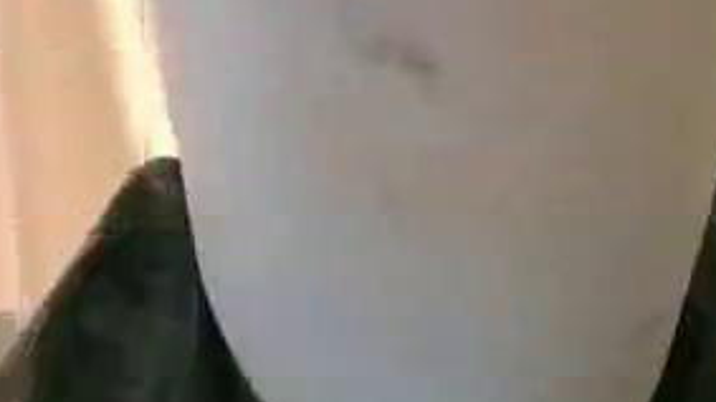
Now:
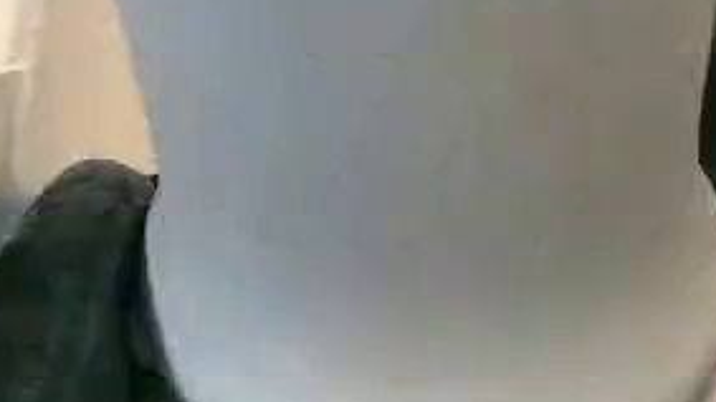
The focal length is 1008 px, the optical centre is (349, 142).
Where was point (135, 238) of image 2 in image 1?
on the gripper
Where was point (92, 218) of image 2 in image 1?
on the gripper
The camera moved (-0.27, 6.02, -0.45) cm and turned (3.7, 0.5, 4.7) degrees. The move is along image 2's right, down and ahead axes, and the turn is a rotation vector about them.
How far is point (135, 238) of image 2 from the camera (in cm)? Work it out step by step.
Same point in image 1: it moves with the camera, so can't triangulate
Depth ≈ 7.9 cm
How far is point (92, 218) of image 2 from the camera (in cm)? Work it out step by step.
Same point in image 1: it moves with the camera, so can't triangulate
Depth ≈ 8.0 cm
